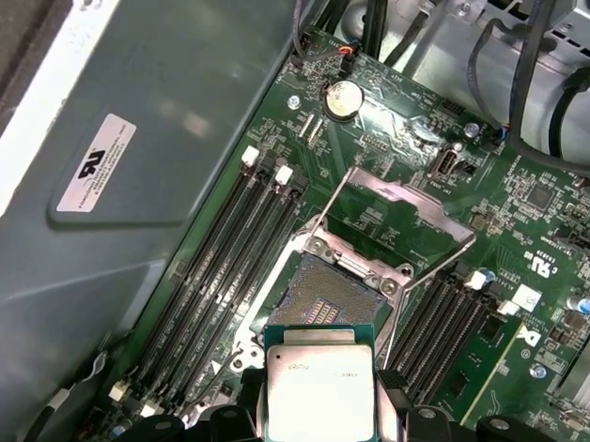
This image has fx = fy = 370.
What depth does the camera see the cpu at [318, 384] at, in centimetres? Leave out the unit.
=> 13.6
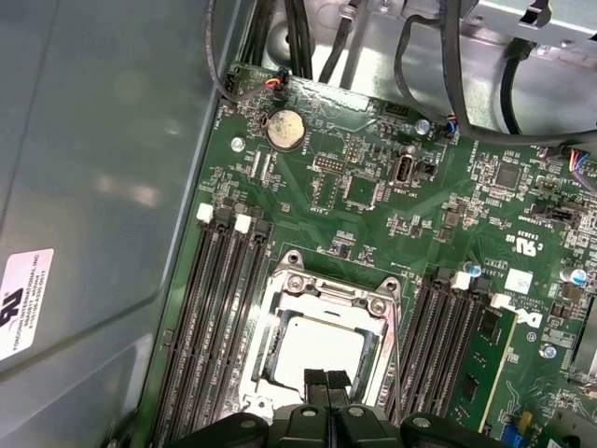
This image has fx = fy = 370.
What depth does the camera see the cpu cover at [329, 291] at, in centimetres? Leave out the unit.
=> 19.9
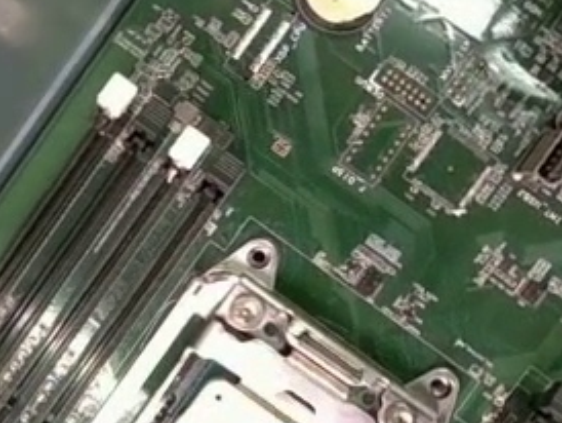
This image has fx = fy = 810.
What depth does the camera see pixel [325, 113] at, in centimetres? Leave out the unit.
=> 20.4
